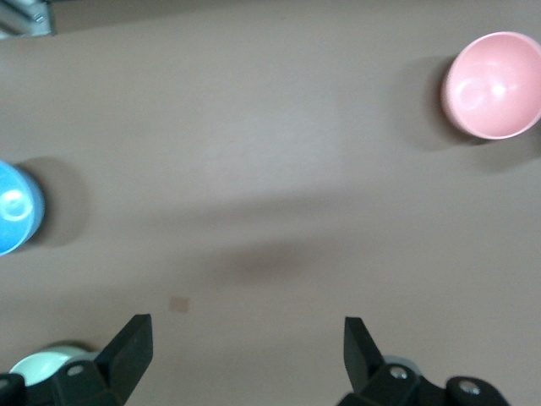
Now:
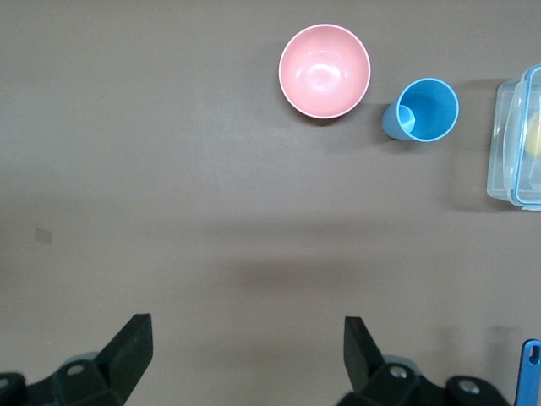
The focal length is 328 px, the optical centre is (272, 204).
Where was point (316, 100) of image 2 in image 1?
[476, 117]
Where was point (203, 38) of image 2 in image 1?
[341, 62]
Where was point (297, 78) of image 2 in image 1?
[455, 95]
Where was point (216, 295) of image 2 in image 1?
[379, 343]
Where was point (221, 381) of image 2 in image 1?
out of view
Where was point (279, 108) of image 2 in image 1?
[432, 130]
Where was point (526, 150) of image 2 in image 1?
out of view
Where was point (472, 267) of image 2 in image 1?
out of view
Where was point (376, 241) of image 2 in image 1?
out of view
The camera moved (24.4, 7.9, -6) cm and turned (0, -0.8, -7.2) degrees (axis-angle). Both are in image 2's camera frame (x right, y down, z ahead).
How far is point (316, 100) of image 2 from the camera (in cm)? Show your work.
Same point in image 1: (476, 117)
Lens distortion: small
Without the rotation = (476, 117) rotated by (0, 0.8, 7.2) degrees = (492, 143)
Disparity in x = 492 - 316 = 176 px
Pixels from centre = 492 - 272 = 220 px
Depth = (focal length * move right - pixels from centre * move ahead) / disparity = (328 * 24.4 - 220 * (-6)) / 176 = (8003.2 - (-1320)) / 176 = 9323.2 / 176 = 53.0 cm
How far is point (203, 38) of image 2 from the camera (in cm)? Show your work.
Same point in image 1: (341, 62)
Lens distortion: small
Without the rotation = (341, 62) rotated by (0, 0.8, 7.2) degrees = (363, 72)
Disparity in x = 363 - 203 = 160 px
Pixels from centre = 363 - 272 = 91 px
Depth = (focal length * move right - pixels from centre * move ahead) / disparity = (328 * 24.4 - 91 * (-6)) / 160 = (8003.2 - (-546)) / 160 = 8549.2 / 160 = 53.4 cm
